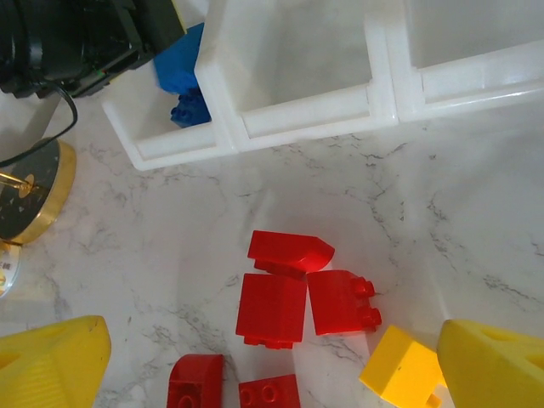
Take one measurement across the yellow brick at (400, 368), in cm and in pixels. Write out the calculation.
Actual span ≈ 3.3 cm
Edges: (373, 352), (433, 389)
Span in the image = √((433 - 373)² + (389 - 352)²) = 70 px
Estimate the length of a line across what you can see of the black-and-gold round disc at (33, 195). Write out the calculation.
Actual span ≈ 14.6 cm
Edges: (10, 241), (61, 141)
Span in the image = √((61 - 10)² + (241 - 141)²) = 112 px
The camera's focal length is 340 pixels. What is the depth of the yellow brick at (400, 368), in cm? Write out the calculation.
Depth = focal length × actual span / span in the image = 340 × 3.3 / 70 = 16.0 cm
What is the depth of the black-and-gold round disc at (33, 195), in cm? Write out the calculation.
Depth = focal length × actual span / span in the image = 340 × 14.6 / 112 = 44.3 cm
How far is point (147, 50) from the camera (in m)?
0.216
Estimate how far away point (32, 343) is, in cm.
7.3
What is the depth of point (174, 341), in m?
0.268
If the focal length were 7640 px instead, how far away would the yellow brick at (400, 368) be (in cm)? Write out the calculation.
Depth = focal length × actual span / span in the image = 7640 × 3.3 / 70 = 360.2 cm
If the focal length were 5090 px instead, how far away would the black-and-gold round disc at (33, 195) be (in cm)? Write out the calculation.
Depth = focal length × actual span / span in the image = 5090 × 14.6 / 112 = 663.5 cm
